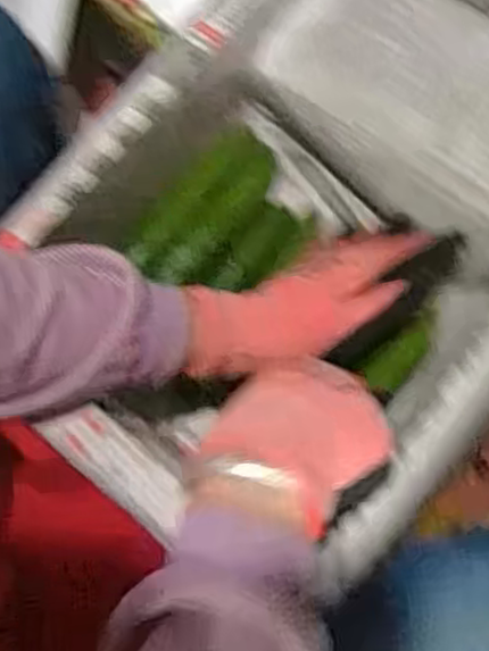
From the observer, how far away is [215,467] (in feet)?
1.203

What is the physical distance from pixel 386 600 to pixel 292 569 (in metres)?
0.107

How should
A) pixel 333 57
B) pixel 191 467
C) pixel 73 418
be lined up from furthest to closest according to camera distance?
pixel 333 57 → pixel 73 418 → pixel 191 467

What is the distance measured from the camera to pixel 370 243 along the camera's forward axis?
0.539 m

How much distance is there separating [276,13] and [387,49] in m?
0.083

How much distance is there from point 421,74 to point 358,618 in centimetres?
36.6

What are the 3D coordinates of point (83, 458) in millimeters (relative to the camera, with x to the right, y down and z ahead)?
(-86, 71, 468)

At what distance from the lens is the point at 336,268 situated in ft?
1.705

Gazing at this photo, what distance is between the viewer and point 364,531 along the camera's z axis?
17.96 inches

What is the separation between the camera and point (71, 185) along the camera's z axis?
1.664ft

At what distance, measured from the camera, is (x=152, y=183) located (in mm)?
597

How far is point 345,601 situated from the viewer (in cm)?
45.3

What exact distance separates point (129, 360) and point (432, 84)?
30.3 cm

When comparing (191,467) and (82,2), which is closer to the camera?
(191,467)

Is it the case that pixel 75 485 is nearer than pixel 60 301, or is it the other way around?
pixel 60 301

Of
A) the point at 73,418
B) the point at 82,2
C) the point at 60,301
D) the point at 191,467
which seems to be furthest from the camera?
the point at 82,2

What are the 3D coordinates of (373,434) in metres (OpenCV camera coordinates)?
(0.065, 0.054, 0.421)

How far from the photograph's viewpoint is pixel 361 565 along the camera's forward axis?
46.0cm

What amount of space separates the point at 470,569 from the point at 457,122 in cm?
30.5

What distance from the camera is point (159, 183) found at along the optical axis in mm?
597

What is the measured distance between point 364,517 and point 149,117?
270 mm

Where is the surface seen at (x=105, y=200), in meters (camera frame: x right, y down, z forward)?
(-0.096, -0.088, 0.591)

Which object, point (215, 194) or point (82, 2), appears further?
point (82, 2)
